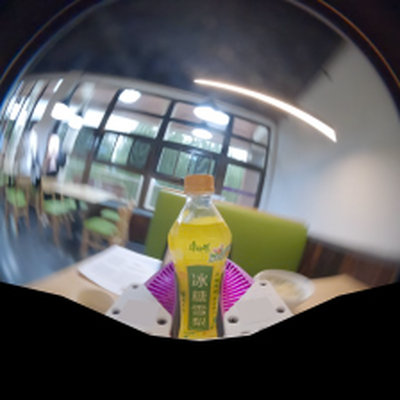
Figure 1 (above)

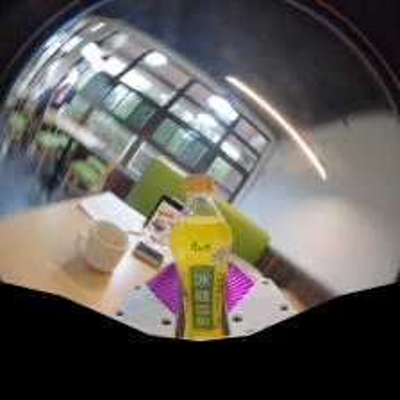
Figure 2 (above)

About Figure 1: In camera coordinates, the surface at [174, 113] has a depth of 2.86 meters.
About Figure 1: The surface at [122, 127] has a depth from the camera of 2.76 meters.
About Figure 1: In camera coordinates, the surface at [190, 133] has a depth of 2.92 meters.
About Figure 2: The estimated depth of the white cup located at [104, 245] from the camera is 0.20 meters.
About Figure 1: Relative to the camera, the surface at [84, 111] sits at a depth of 2.47 meters.
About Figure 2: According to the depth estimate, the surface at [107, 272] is 0.23 meters from the camera.
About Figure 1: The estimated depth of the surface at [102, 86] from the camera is 2.41 meters.
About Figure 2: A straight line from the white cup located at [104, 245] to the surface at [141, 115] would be 3.12 meters long.
